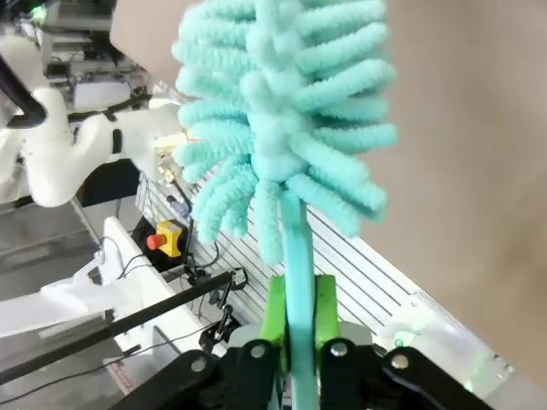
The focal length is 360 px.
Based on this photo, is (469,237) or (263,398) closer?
(263,398)

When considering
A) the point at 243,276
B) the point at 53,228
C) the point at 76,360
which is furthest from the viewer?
the point at 53,228

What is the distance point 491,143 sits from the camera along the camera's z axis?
338 millimetres

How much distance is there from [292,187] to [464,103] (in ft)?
1.10

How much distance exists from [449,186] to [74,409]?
9.800 feet

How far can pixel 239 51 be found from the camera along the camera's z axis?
0.10 metres

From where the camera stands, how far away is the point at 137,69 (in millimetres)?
2185

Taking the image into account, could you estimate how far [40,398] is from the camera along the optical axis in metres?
2.10

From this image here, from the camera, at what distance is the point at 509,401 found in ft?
3.73

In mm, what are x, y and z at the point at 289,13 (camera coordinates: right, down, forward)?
(4, -54, 92)

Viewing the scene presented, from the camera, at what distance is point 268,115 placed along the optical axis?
97mm

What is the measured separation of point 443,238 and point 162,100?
77.1 cm

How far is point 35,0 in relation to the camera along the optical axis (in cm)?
19.5

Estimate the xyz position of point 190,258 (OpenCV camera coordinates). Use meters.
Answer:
(-0.229, 0.146, 0.977)

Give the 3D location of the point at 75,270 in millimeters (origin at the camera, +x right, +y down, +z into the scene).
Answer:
(-1924, 620, 3108)

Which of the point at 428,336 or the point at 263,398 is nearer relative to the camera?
the point at 263,398

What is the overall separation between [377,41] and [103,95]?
2488mm

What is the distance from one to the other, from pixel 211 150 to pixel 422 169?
345 millimetres

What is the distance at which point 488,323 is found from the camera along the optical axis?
37.3 centimetres

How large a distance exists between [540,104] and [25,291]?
358.1 cm

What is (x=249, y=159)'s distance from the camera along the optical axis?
11.0cm

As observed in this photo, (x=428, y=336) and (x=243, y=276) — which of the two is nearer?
(x=428, y=336)

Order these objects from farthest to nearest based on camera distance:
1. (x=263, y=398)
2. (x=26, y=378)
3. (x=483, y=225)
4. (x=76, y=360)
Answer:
(x=76, y=360) > (x=26, y=378) > (x=483, y=225) > (x=263, y=398)
